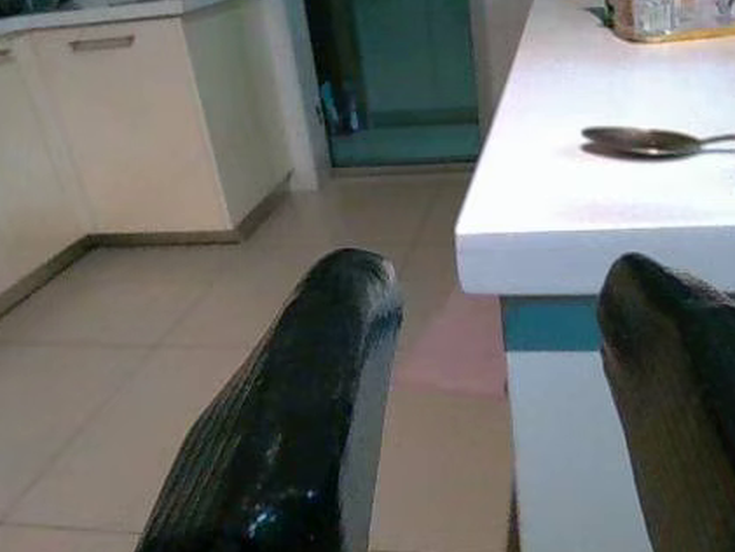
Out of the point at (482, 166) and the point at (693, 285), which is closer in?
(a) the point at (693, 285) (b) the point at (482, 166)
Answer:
a
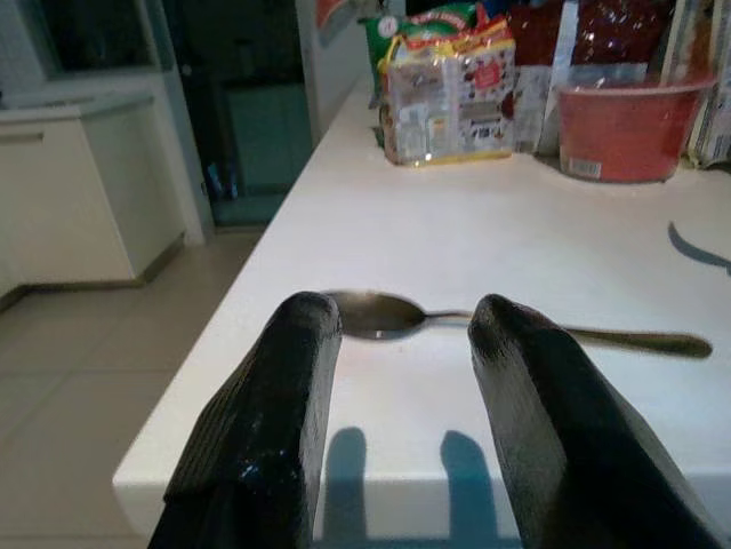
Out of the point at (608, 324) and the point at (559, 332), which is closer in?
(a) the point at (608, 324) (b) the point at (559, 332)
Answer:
b
